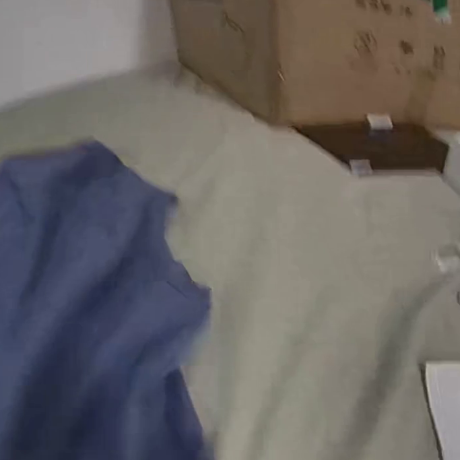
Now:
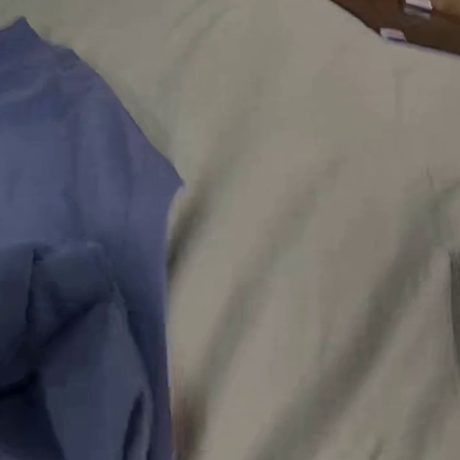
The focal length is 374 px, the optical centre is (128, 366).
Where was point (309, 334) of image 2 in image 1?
[312, 444]
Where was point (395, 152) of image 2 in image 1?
[369, 278]
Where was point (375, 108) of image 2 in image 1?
[350, 240]
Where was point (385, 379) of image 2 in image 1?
out of view
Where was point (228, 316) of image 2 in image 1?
[249, 437]
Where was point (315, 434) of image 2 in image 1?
out of view
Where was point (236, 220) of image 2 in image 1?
[248, 359]
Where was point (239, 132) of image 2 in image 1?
[243, 281]
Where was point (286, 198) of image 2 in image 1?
[285, 336]
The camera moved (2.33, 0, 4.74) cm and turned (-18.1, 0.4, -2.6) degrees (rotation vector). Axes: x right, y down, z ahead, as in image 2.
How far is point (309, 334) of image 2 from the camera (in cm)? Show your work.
Match in image 1: (312, 444)
Lens distortion: too large to triangulate
Depth ≈ 15.4 cm
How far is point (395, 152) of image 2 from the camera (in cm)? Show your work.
Match in image 1: (369, 278)
Lens distortion: too large to triangulate
Depth ≈ 17.4 cm
